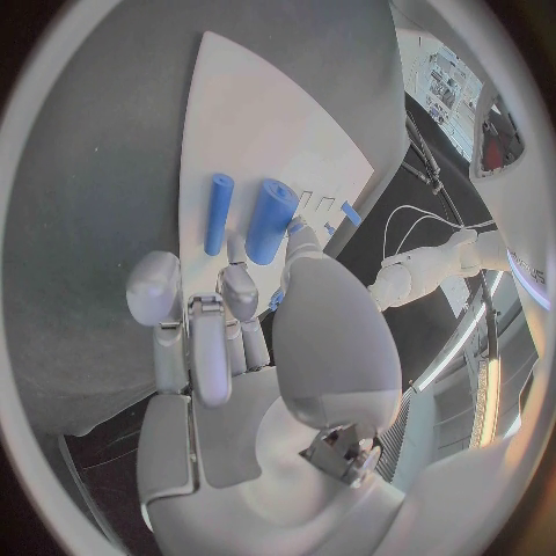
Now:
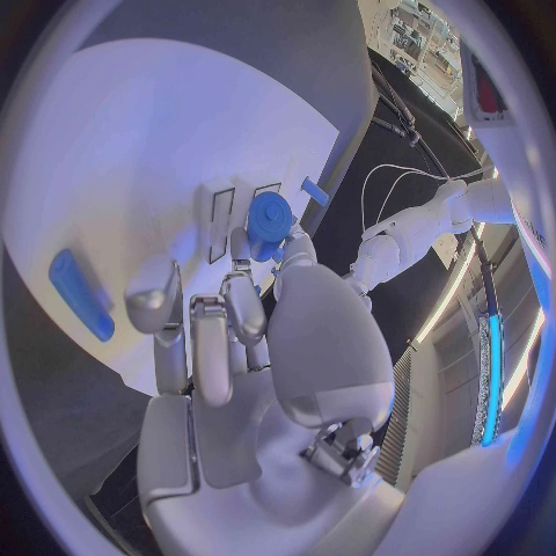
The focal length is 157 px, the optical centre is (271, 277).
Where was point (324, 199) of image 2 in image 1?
[357, 219]
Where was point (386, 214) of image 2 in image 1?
[404, 249]
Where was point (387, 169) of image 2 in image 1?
[410, 211]
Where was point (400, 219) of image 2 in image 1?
[415, 254]
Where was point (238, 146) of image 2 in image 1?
[319, 166]
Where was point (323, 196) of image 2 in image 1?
[356, 216]
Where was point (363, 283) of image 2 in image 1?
[377, 301]
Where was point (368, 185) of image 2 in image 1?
[392, 222]
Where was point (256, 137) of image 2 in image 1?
[328, 163]
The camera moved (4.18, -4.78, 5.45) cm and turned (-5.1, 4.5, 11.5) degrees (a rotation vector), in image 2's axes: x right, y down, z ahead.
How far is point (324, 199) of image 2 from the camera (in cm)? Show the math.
Match in image 1: (357, 219)
Lens distortion: too large to triangulate
Depth ≈ 20.1 cm
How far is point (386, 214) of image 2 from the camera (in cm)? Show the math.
Match in image 1: (404, 249)
Lens distortion: too large to triangulate
Depth ≈ 56.5 cm
